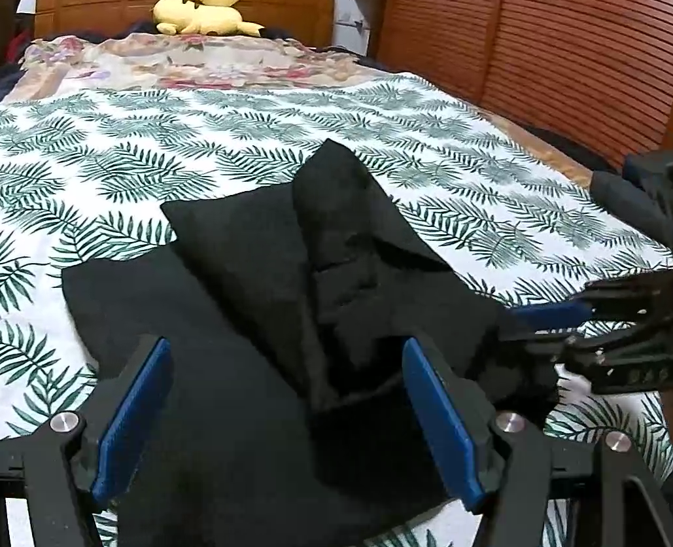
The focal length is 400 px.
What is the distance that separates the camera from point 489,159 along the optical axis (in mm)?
770

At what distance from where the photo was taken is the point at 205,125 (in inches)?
26.39

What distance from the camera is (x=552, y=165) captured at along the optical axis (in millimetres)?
775

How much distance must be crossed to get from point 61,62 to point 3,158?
85.7 centimetres

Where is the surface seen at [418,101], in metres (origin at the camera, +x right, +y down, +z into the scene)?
(0.225, -0.443, 0.980)

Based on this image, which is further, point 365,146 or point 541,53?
point 541,53

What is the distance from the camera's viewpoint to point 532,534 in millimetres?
54

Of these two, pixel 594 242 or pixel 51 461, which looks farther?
pixel 594 242

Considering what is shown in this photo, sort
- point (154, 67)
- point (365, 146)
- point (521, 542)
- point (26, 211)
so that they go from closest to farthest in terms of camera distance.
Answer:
1. point (521, 542)
2. point (26, 211)
3. point (365, 146)
4. point (154, 67)

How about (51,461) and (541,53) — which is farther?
(541,53)

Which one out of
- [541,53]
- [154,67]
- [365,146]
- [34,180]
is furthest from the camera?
[154,67]

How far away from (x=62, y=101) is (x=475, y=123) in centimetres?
96.2

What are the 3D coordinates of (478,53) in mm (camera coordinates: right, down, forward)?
(498, -719, 1155)

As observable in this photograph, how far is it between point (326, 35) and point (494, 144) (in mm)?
1388

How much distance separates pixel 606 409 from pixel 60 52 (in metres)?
1.669

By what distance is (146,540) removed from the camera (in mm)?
138

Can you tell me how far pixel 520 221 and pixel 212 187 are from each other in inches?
17.70

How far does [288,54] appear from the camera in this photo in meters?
1.427

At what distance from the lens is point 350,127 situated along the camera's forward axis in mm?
787

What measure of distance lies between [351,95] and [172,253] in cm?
86.8

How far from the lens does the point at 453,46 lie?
124.1 centimetres

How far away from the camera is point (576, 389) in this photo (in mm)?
283

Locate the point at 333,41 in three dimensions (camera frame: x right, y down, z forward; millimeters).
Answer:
(10, -1216, 1890)
